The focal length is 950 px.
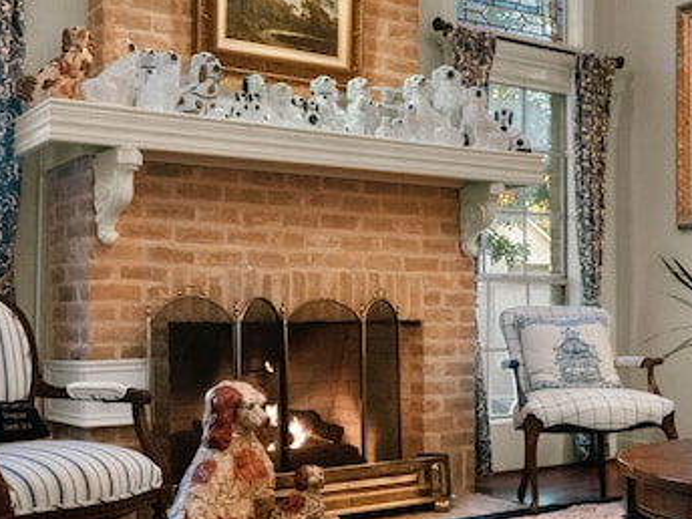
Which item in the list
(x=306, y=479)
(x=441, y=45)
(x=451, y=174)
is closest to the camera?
(x=306, y=479)

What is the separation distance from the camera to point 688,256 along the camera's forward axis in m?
5.84

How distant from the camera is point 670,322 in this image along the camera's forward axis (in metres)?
5.91

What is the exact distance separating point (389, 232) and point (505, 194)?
1429 mm

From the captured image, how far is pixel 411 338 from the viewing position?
4.80 meters

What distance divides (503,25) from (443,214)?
1675mm

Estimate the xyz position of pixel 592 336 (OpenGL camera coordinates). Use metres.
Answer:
(1.28, -0.40, -4.93)

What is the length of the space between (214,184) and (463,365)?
1.64m

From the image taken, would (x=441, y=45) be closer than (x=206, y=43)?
No

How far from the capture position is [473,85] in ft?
17.9

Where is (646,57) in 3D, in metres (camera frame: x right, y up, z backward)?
(1.93, 1.29, -6.20)

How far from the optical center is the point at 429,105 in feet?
15.3

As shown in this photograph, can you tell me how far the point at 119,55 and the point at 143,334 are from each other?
1209mm

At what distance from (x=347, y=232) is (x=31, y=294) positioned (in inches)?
59.1

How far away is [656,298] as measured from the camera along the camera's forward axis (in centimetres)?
603

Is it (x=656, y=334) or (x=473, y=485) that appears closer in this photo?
(x=473, y=485)

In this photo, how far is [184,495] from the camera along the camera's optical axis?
343 centimetres

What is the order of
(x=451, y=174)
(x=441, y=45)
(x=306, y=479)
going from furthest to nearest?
1. (x=441, y=45)
2. (x=451, y=174)
3. (x=306, y=479)

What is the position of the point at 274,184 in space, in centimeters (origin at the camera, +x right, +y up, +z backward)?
(-33, 35, -442)

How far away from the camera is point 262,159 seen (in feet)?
13.5

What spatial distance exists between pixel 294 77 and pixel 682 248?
277 centimetres

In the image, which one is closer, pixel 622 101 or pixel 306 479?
pixel 306 479

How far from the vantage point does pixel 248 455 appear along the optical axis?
351 cm
